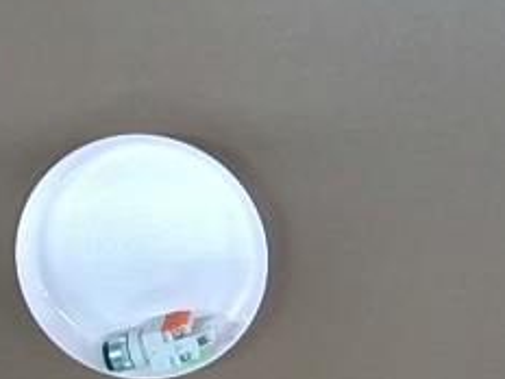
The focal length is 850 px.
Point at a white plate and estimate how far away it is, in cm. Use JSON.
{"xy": [138, 229], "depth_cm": 62.4}
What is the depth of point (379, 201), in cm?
61.6
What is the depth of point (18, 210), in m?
0.630
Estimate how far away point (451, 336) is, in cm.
63.3
